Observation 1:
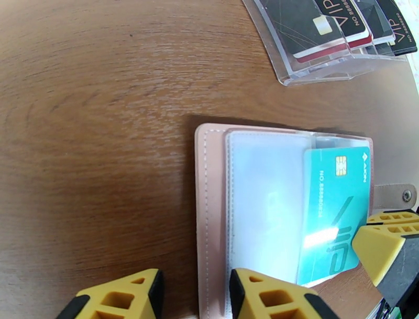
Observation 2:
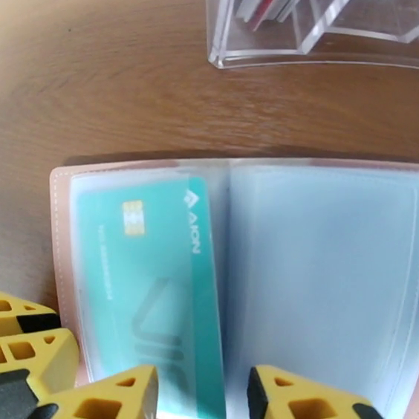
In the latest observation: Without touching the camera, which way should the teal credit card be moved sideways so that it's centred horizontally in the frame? Right.
